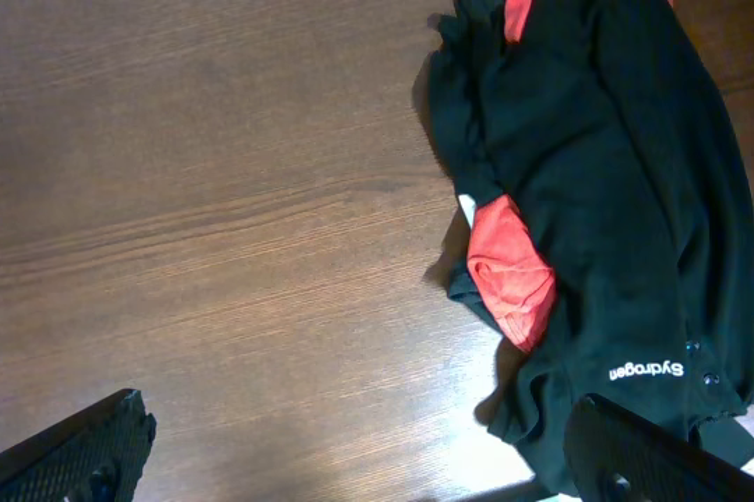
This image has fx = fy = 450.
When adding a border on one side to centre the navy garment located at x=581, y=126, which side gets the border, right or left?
Right.
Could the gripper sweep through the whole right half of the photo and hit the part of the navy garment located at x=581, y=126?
Yes.
